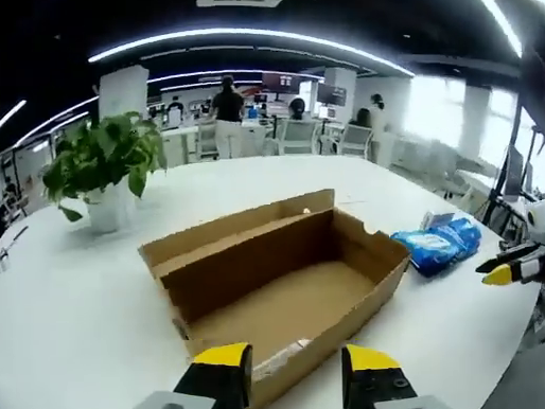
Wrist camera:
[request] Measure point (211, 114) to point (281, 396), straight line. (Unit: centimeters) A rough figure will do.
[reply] ~301cm
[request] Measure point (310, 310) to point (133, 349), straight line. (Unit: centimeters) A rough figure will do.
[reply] ~26cm
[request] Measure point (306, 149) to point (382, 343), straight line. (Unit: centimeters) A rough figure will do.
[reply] ~274cm
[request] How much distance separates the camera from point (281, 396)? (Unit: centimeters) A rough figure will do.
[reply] ~17cm
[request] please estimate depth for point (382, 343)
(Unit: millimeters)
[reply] ~217mm
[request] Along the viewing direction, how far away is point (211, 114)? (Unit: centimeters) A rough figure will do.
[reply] ~271cm
